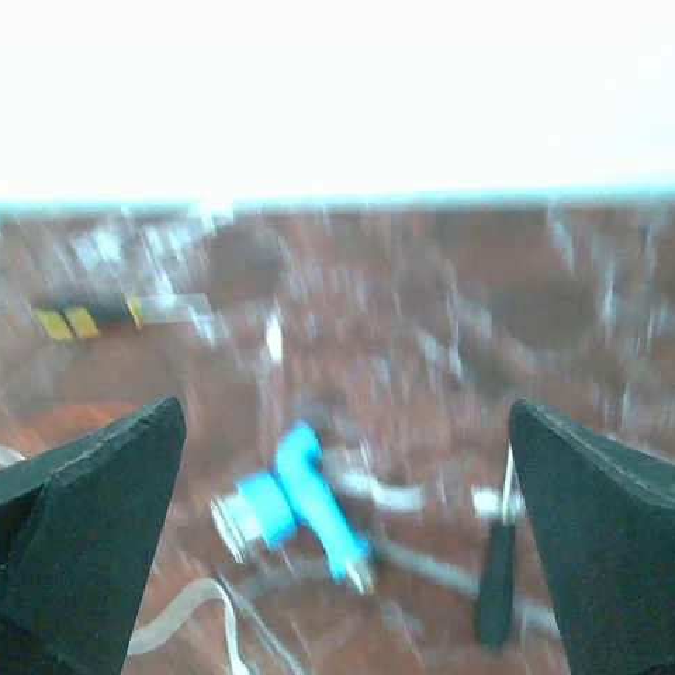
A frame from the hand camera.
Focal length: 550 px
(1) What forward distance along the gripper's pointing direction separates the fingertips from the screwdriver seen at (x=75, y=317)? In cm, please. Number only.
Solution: 21.8
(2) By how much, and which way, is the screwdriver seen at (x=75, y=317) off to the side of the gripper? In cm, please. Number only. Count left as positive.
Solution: +21.7
